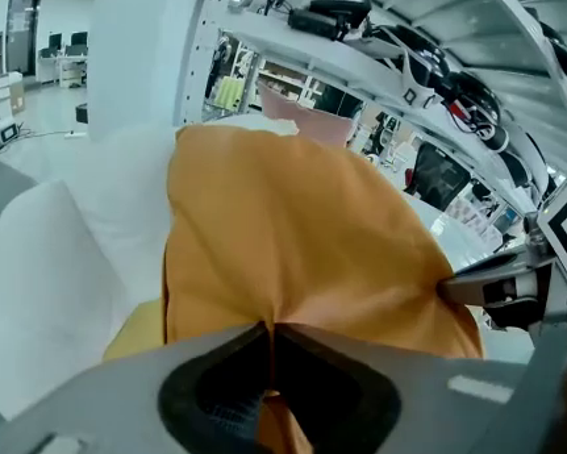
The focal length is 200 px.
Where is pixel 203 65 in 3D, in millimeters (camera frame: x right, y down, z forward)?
(-187, -394, 379)

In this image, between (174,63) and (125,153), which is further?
(174,63)

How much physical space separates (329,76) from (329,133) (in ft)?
1.003

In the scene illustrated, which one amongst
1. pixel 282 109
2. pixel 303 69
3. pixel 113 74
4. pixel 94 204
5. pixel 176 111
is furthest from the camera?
pixel 282 109

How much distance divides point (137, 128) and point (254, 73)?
75.9 centimetres

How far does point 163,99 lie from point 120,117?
11.7cm

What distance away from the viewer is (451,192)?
1269 millimetres

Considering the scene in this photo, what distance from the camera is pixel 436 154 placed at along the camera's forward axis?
51.75 inches

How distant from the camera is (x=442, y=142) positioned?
89.3 cm

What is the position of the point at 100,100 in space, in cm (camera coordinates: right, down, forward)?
(-43.4, -31.0, 31.8)

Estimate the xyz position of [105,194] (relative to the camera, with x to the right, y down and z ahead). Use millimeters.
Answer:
(-291, -56, 254)

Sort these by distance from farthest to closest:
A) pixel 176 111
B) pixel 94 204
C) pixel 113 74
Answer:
pixel 176 111
pixel 113 74
pixel 94 204

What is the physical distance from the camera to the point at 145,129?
12.16 inches

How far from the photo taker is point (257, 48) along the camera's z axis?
26.98 inches

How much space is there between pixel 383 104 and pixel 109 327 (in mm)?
1282

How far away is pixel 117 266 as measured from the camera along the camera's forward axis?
0.901 feet

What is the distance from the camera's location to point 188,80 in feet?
1.290

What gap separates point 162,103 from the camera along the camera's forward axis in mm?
372

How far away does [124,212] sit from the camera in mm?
270

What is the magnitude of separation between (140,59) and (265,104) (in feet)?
2.986

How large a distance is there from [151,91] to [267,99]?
885 millimetres

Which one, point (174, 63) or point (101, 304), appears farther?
point (174, 63)

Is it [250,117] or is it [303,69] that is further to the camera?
[303,69]
